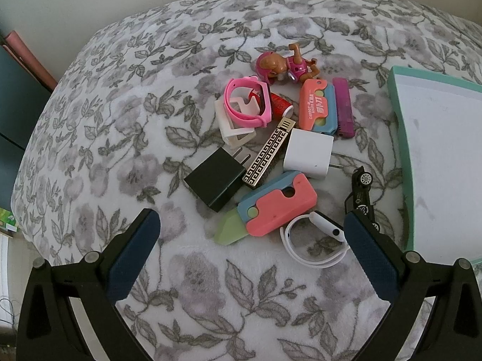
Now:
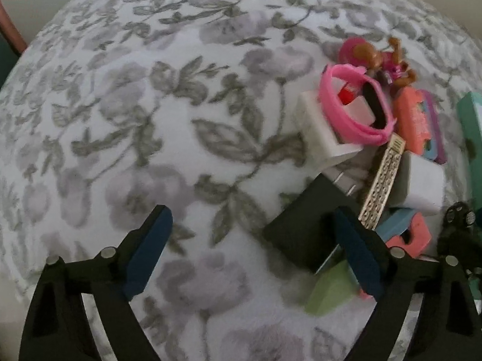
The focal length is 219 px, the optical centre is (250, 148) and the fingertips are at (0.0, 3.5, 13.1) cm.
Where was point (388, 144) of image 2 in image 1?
[277, 125]
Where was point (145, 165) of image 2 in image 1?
[139, 155]
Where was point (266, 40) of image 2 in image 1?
[214, 68]
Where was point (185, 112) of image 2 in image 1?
[161, 123]
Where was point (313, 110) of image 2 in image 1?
[219, 110]
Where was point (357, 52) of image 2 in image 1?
[261, 64]
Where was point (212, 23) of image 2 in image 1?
[180, 61]
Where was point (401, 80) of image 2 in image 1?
[305, 75]
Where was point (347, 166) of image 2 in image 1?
[253, 145]
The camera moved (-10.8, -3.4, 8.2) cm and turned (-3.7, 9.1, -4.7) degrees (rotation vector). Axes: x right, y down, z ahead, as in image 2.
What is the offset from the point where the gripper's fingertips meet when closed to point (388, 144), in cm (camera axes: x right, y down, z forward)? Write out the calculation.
In image 1: (277, 125)
Lens distortion: too large to triangulate
Depth by eye ≈ 14.0 cm
Right of the camera ≈ 10.3 cm
Down from the camera ≈ -0.3 cm
From the fingertips = (right, down, depth) - fingertips = (10.3, -0.3, 14.0) - (0.0, 3.5, 13.1) = (10.3, -3.8, 0.9) cm
Between the fingers? no
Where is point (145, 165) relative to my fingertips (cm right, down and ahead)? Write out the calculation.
In image 1: (139, 155)
Lens distortion: too large to triangulate
Depth by eye ≈ 15.8 cm
Right of the camera ≈ -8.3 cm
Down from the camera ≈ 1.3 cm
From the fingertips = (right, down, depth) - fingertips = (-8.3, 1.3, 15.8) - (0.0, 3.5, 13.1) = (-8.3, -2.2, 2.7) cm
Between the fingers? no
